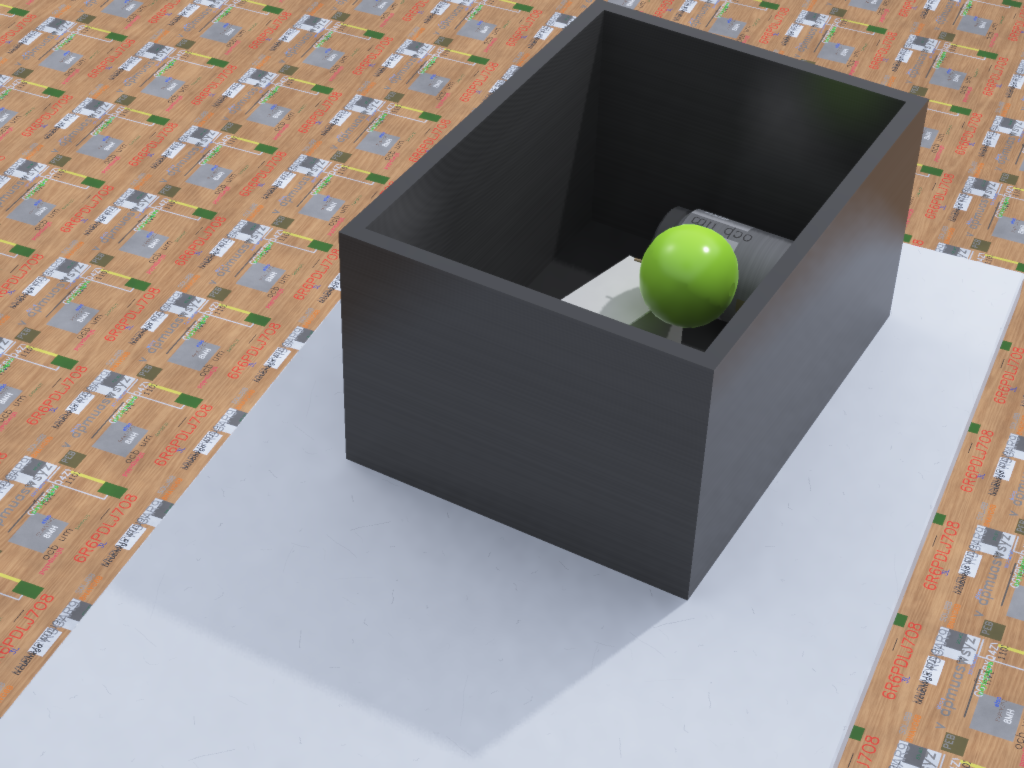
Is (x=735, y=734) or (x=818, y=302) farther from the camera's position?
(x=818, y=302)

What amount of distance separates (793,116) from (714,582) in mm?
415

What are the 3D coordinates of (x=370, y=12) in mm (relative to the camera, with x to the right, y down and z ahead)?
(-247, -648, 3614)

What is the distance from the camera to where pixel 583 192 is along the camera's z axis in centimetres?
185.0

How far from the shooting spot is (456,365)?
1.511m

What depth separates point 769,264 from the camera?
5.620 ft

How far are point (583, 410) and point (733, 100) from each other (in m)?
0.393

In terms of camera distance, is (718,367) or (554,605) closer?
(718,367)

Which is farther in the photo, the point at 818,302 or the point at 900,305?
the point at 900,305

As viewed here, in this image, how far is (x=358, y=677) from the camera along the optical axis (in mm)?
1460

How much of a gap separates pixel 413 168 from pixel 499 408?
0.647 ft

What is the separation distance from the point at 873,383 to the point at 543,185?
12.77 inches

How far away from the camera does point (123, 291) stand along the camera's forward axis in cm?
298.4

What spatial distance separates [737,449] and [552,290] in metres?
0.352

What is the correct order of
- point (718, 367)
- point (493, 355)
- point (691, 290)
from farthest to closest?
point (691, 290) → point (493, 355) → point (718, 367)

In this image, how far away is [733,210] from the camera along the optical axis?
1.801 m

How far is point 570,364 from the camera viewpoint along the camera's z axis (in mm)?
1451

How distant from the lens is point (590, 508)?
4.999 feet

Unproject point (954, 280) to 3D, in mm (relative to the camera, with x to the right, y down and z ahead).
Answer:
(393, -92, 1839)

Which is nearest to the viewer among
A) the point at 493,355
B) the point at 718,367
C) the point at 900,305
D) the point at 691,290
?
the point at 718,367

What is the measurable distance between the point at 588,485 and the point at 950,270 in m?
0.508

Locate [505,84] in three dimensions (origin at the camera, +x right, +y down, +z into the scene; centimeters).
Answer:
(-0.5, -23.9, 165.5)

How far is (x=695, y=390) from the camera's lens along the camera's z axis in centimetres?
140.4
